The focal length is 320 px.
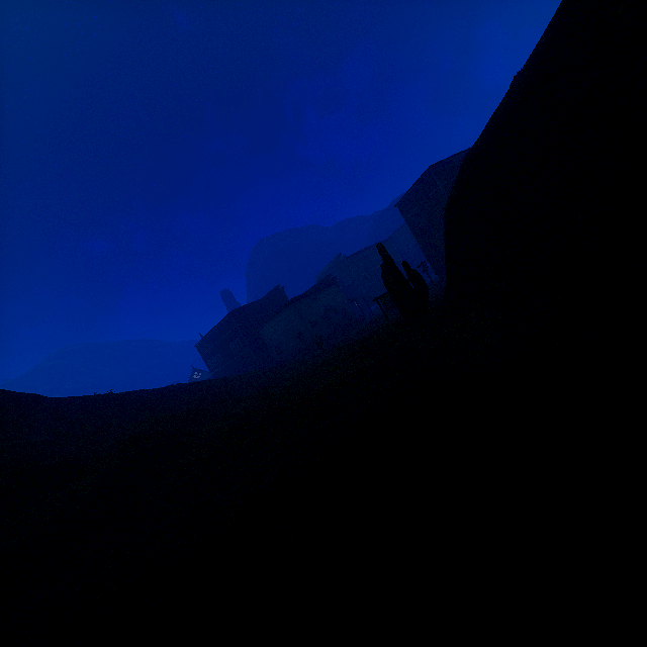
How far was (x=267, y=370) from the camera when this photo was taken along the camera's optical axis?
1353 inches

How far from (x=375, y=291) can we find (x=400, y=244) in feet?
76.9

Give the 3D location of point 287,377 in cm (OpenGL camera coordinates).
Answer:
(-305, -460, -2752)

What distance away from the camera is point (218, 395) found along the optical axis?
27797 mm

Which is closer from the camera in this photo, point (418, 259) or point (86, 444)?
point (86, 444)

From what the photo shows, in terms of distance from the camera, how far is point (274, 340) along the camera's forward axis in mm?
48469

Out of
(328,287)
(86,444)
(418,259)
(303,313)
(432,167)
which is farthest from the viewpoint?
(418,259)

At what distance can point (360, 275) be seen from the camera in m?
61.6

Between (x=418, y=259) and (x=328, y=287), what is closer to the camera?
(x=328, y=287)

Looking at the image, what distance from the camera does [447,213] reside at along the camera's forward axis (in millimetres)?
14445

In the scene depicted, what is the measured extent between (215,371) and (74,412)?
119ft

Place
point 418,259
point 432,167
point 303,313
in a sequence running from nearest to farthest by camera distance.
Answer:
point 432,167 → point 303,313 → point 418,259

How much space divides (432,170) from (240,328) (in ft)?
110

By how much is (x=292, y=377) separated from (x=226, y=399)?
573 centimetres

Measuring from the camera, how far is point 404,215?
134 ft

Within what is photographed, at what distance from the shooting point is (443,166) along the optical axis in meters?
34.1

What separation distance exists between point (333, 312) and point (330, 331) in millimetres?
3162

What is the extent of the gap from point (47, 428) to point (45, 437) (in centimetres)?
124

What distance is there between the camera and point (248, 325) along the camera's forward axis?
5103cm

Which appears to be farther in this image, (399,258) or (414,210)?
(399,258)

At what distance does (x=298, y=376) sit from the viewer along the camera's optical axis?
23719 millimetres

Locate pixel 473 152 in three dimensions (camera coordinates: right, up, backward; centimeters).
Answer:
(613, 700, -1322)

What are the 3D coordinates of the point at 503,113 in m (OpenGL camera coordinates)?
(6.52, 7.58, -11.70)
